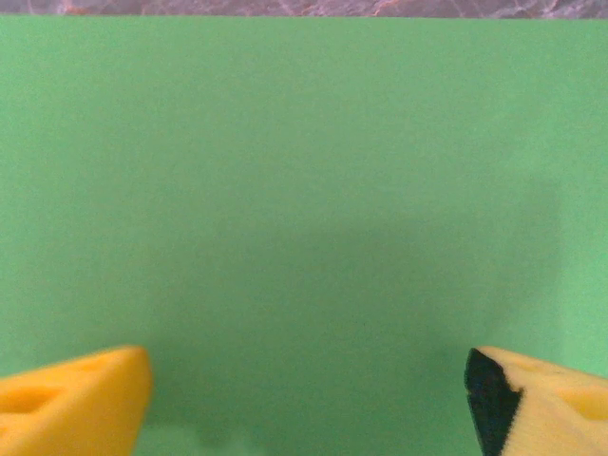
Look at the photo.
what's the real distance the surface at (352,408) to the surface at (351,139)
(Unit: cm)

My estimate is 7.2 centimetres.

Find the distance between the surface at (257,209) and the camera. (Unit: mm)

100 millimetres, roughly.

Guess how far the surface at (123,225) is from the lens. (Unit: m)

Its depth is about 0.100 metres.

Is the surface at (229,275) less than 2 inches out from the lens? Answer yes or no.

No.

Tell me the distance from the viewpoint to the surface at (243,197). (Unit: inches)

3.9 inches.

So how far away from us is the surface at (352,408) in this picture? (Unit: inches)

Roughly 3.9 inches.

